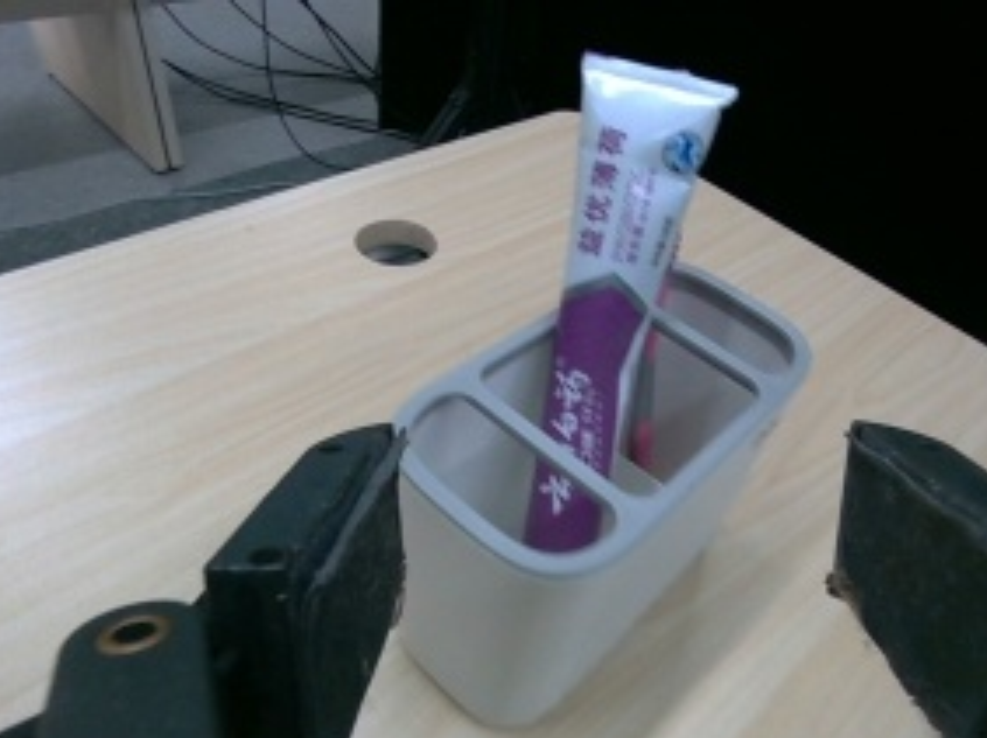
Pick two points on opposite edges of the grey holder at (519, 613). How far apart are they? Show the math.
Real size: about 17.4 cm
Opposite edges: (400, 635), (741, 293)
Size in pixels = sqrt((741 - 400)^2 + (635 - 293)^2) = 483 px
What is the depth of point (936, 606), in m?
0.080
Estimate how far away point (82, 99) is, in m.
1.653
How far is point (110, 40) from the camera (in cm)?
142.1
